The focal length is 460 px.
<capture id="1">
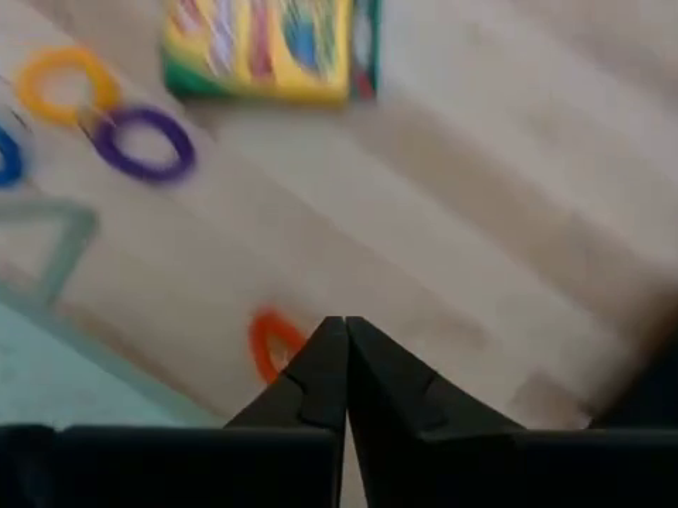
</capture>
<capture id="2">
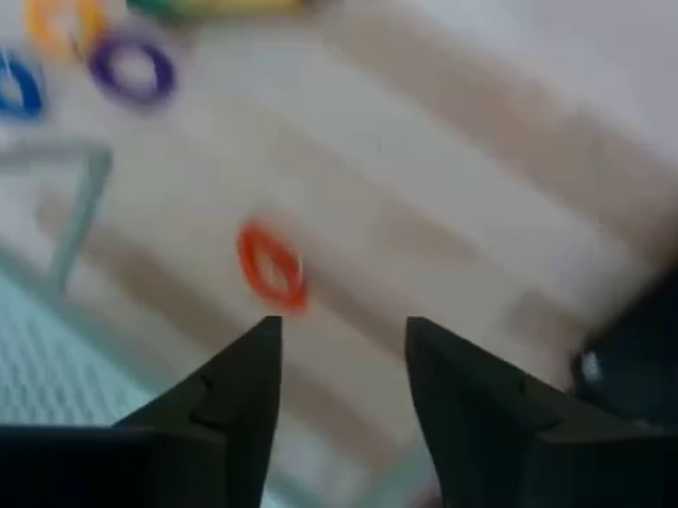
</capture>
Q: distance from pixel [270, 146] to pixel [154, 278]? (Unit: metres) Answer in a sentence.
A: As the crow flies, pixel [270, 146] to pixel [154, 278] is 0.13 metres.
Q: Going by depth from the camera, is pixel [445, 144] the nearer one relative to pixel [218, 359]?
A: No.
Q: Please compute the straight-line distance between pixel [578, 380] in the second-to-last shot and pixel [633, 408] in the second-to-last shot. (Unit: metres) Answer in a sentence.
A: The real-world distance between pixel [578, 380] in the second-to-last shot and pixel [633, 408] in the second-to-last shot is approximately 0.03 metres.
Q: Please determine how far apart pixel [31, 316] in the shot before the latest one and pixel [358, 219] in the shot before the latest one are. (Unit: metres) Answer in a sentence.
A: The distance separating pixel [31, 316] in the shot before the latest one and pixel [358, 219] in the shot before the latest one is roughly 0.22 metres.
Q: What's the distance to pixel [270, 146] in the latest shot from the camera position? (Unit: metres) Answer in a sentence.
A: From the lens, pixel [270, 146] in the latest shot is about 0.27 metres away.
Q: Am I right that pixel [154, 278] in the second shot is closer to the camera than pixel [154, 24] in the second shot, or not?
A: No.
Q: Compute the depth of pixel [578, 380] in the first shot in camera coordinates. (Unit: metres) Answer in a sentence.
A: In camera coordinates, pixel [578, 380] in the first shot has a depth of 0.29 metres.
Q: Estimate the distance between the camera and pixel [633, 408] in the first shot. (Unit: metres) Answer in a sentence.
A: From the lens, pixel [633, 408] in the first shot is about 0.26 metres away.
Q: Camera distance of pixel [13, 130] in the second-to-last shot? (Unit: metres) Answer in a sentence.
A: The camera's distance to pixel [13, 130] in the second-to-last shot comes out to 0.26 metres.
